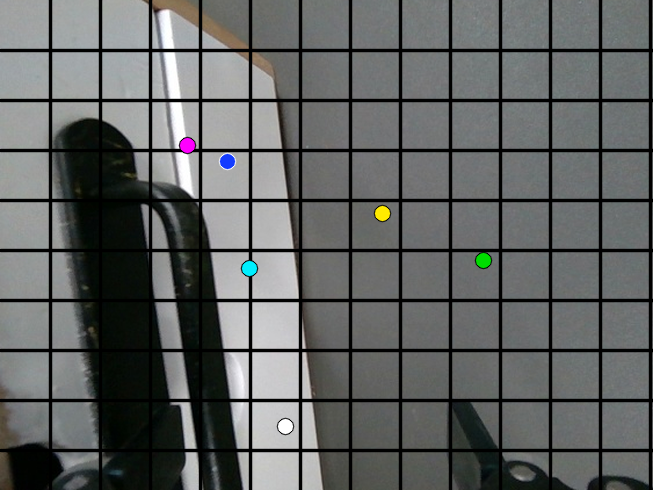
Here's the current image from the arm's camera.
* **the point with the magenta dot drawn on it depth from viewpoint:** 18.9cm
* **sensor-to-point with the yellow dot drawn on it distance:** 27.8cm
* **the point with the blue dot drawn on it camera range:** 21.9cm
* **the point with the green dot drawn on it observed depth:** 26.1cm
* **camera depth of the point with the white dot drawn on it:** 25.0cm
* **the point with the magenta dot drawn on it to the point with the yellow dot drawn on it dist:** 13.0cm
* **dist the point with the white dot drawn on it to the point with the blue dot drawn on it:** 14.7cm
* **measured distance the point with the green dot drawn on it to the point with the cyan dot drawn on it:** 13.5cm
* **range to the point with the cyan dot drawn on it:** 23.0cm
